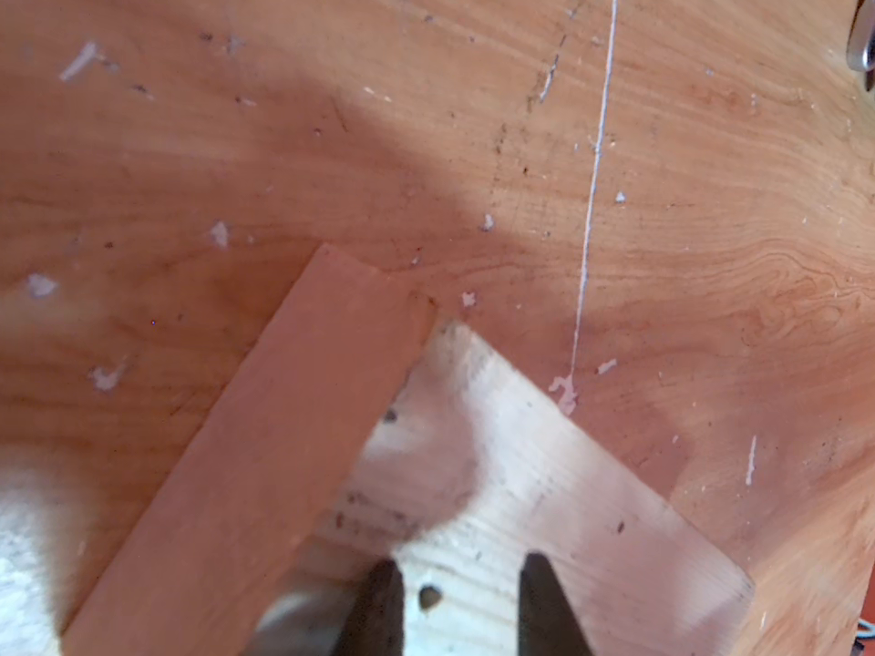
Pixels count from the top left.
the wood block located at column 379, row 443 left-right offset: 1.1 centimeters to the left.
